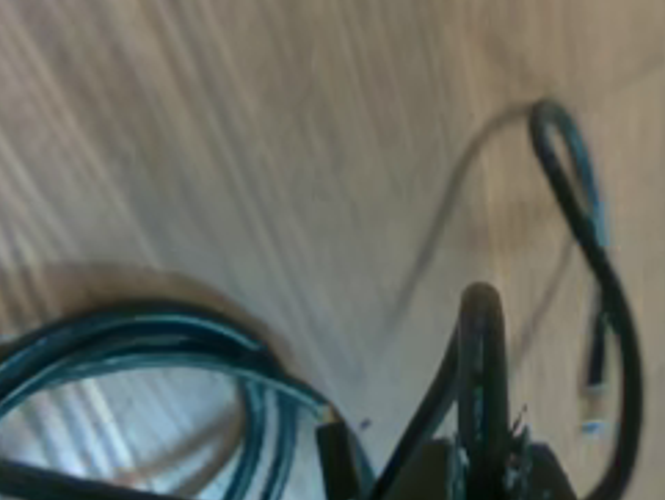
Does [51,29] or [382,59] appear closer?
[51,29]

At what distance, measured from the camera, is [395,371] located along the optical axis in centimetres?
29.7

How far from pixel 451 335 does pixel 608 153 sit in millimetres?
90

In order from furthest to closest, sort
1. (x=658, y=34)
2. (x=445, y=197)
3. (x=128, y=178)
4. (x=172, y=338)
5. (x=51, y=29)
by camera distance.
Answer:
(x=658, y=34) > (x=445, y=197) > (x=172, y=338) > (x=128, y=178) > (x=51, y=29)

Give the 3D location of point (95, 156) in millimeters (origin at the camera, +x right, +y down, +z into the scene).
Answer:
(-51, -21, 208)

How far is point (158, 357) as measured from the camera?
0.778ft

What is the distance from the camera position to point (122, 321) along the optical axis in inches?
8.99

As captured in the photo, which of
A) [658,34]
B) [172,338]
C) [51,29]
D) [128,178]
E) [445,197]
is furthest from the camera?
[658,34]

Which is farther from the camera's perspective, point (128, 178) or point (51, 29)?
point (128, 178)

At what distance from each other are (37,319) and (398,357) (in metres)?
0.118

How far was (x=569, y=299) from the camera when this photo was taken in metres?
0.341

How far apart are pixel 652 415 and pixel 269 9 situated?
0.994 ft

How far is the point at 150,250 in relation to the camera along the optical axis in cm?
22.6

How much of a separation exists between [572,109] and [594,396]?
0.145 m

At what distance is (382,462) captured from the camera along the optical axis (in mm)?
313

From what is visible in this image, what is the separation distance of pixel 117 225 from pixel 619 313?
225 mm

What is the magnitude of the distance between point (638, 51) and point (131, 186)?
18.6 cm

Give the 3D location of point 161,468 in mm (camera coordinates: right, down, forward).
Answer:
(-44, 58, 257)

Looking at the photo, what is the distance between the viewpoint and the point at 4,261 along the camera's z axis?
8.18 inches

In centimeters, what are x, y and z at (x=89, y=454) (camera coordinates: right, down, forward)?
(-5.9, 5.0, 24.2)

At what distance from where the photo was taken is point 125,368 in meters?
0.234

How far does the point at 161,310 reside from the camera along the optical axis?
23.4 centimetres

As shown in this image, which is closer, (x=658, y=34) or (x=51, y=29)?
(x=51, y=29)
